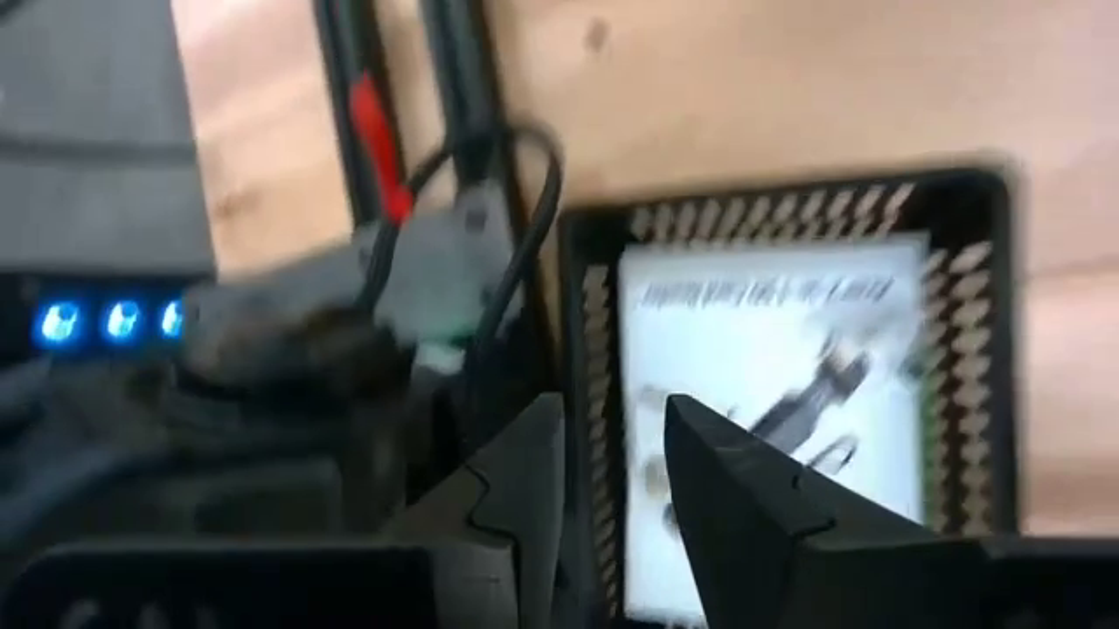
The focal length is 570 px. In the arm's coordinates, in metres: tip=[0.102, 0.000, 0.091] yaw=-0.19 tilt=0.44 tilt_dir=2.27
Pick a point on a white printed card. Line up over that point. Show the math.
White printed card: at (752, 350)
Going straight down, the gripper lands at: (692, 350)
Gap right in the image ≈ 0.021 m
Gap up in the image ≈ 0.000 m
Image right, in the arm's axes = (cos(yaw), sin(yaw)) = (cos(-0.19), sin(-0.19)) = (0.982, -0.189)
Image up, in the arm's axes = (-sin(yaw), cos(yaw)) = (0.189, 0.982)
Move = gap right × image right + gap up × image up = 0.021 × (0.982, -0.189) + 0.000 × (0.189, 0.982) = (0.021, -0.004) m
Target = tip + move = (0.102, 0.000) + (0.021, -0.004) = (0.123, -0.004) m
Length of the move = √(0.021² + (-0.004)²) = 0.021 m
Lined up already (within 0.02 m)? 0.021 ≥ 0.02, so no
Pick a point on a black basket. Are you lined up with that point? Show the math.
Black basket: at (955, 350)
Going straight down, the gripper lands at: (692, 350)
Gap right in the image ≈ 0.085 m
Gap up in the image ≈ 0.002 m
Image right, in the arm's axes = (cos(yaw), sin(yaw)) = (cos(-0.19), sin(-0.19)) = (0.982, -0.189)
Image up, in the arm's axes = (-sin(yaw), cos(yaw)) = (0.189, 0.982)
Move = gap right × image right + gap up × image up = 0.085 × (0.982, -0.189) + 0.002 × (0.189, 0.982) = (0.084, -0.014) m
Target = tip + move = (0.102, 0.000) + (0.084, -0.014) = (0.186, -0.014) m
Length of the move = √(0.084² + (-0.014)²) = 0.085 m
Lined up (within 0.02 m)? 0.085 ≥ 0.02, so no
